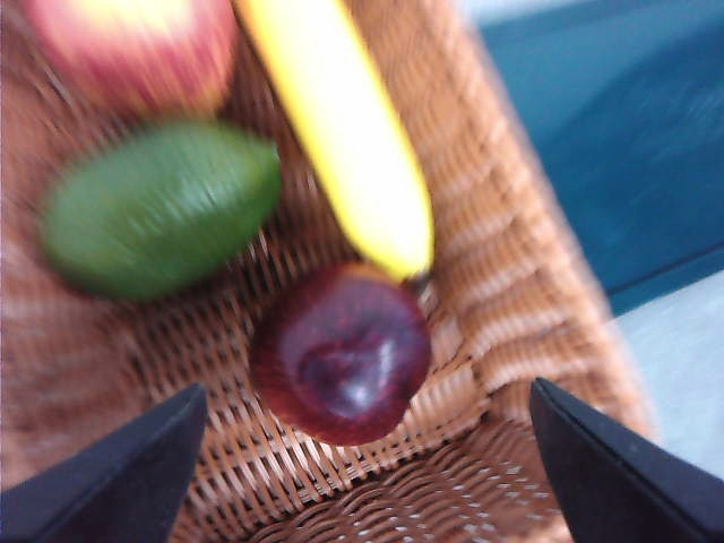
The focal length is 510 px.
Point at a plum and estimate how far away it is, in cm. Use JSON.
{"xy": [342, 354], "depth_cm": 16.1}
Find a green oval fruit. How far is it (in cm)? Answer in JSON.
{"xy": [160, 208], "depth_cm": 16.7}
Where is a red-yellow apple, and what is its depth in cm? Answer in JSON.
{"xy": [137, 46], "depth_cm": 16.9}
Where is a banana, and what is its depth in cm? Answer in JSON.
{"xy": [345, 126], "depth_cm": 19.4}
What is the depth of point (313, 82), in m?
0.20
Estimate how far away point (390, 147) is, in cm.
19.5
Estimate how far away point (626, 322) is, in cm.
24.7
